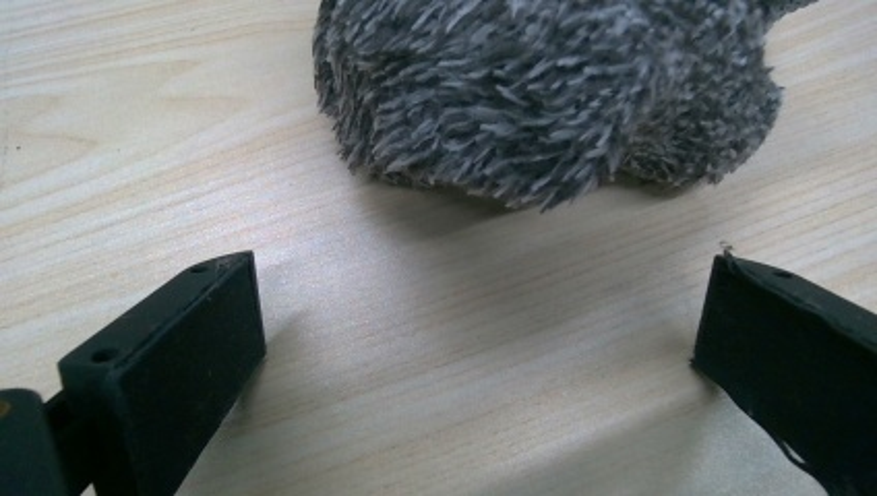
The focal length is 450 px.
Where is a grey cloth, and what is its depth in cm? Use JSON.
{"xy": [507, 98], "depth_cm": 6.4}
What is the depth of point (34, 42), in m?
0.14
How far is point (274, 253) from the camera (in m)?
0.11
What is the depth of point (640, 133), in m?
0.09
